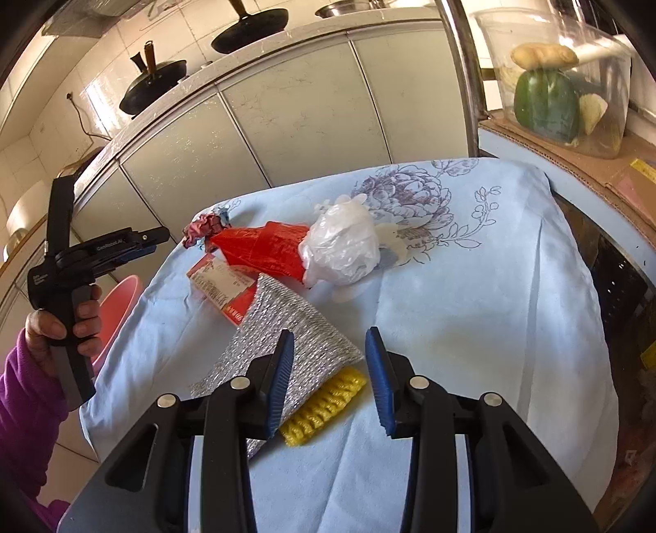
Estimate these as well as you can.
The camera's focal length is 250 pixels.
(1) Is point x=313, y=71 in excess of 30 cm from the lens?
Solution: Yep
(2) Which one is less deep in the scene, the red plastic bag at x=267, y=248 or point x=116, y=320?
Solution: The red plastic bag at x=267, y=248
(3) What's farther from the viewpoint: point x=349, y=361 or point x=207, y=191?
Solution: Point x=207, y=191
(4) Depth reading at point x=170, y=335?
Solution: 23.7 cm
(5) Find the distance between point x=196, y=299 and the camera.
Solution: 26.3 cm
